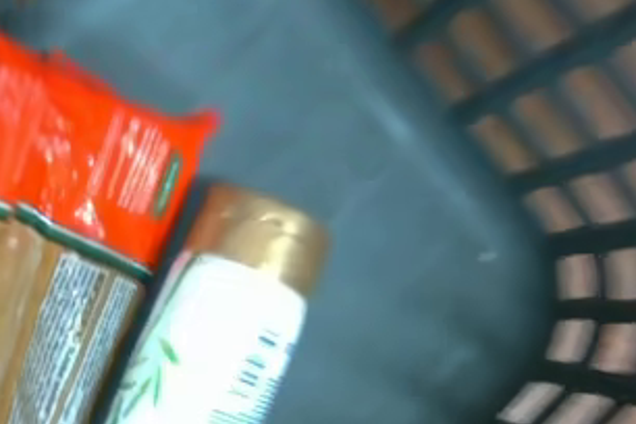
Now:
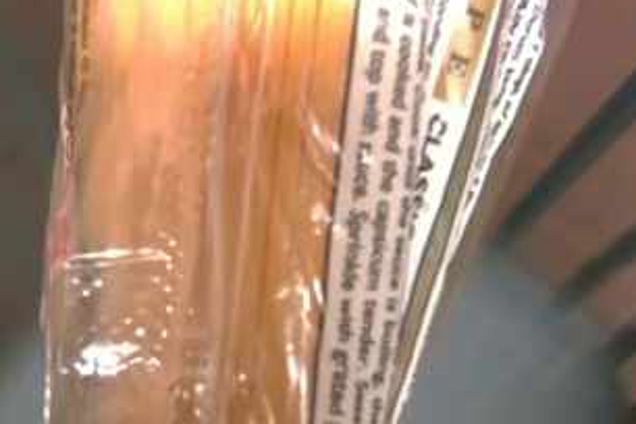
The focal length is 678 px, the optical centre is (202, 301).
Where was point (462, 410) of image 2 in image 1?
[374, 292]
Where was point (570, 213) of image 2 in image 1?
[560, 105]
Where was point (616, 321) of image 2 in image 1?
[555, 230]
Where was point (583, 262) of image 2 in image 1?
[548, 162]
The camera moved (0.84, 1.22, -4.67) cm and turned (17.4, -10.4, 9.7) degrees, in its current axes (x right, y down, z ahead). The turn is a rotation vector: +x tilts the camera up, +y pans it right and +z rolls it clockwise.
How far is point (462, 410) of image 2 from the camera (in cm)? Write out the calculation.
In image 1: (374, 292)
Lens distortion: small
With the camera's turn undone = (374, 292) rotated by (-17.4, 10.4, -9.7) degrees = (537, 466)
Shift in x = 537 - 462 = 75 px
Pixels from centre = 537 - 202 = 335 px
Depth = (focal length * move right - pixels from centre * move ahead) / shift = (678 * 0.84 - 335 * (-4.67)) / 75 = (569.52 - (-1564.45)) / 75 = 2133.97 / 75 = 28.5 cm
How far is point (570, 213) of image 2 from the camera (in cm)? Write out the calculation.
In image 1: (560, 105)
Lens distortion: small
With the camera's turn undone = (560, 105) rotated by (-17.4, 10.4, -9.7) degrees = (684, 235)
Shift in x = 684 - 570 = 114 px
Pixels from centre = 684 - 202 = 482 px
Depth = (focal length * move right - pixels from centre * move ahead) / shift = (678 * 0.84 - 482 * (-4.67)) / 114 = (569.52 - (-2250.94)) / 114 = 2820.46 / 114 = 24.7 cm
